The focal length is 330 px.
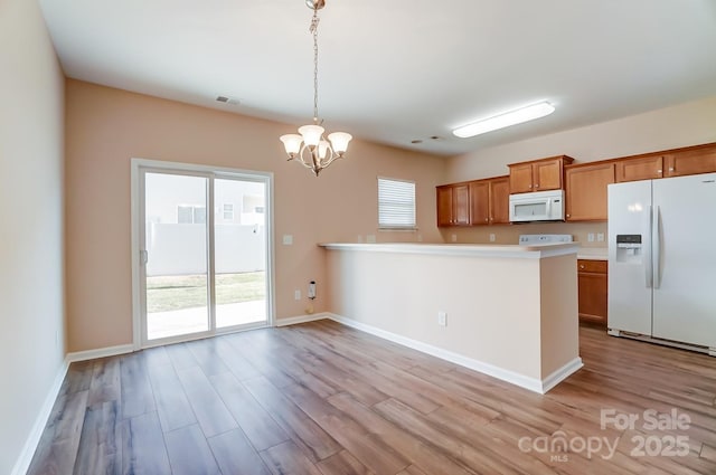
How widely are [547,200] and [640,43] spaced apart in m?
2.46

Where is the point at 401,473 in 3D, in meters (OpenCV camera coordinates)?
(0.22, 1.19, 1.67)

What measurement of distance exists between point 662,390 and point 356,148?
14.9 ft

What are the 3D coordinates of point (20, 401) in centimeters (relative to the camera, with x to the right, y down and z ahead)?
(-183, 89, 179)

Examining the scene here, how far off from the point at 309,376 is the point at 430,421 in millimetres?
1152

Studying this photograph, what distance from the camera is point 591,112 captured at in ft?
13.7

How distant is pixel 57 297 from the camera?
9.25 feet

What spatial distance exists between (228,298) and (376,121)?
3042mm

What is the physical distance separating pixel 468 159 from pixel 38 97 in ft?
19.7

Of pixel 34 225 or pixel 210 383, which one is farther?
pixel 210 383

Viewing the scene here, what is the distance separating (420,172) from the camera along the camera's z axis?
249 inches

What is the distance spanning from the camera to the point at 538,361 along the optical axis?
252 cm

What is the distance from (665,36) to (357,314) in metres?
3.96

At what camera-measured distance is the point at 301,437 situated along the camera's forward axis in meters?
1.99

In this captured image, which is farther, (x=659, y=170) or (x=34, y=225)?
(x=659, y=170)

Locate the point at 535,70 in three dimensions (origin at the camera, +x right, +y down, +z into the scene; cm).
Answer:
(168, -158, 313)

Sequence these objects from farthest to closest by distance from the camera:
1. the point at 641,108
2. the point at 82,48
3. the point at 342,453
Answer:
the point at 641,108 > the point at 82,48 > the point at 342,453

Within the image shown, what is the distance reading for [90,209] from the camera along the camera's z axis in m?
3.33

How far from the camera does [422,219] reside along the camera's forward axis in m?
6.39

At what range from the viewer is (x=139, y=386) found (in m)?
2.71

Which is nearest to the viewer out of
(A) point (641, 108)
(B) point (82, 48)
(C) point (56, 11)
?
(C) point (56, 11)

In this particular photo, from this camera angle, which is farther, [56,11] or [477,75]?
[477,75]

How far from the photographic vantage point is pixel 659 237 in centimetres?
353
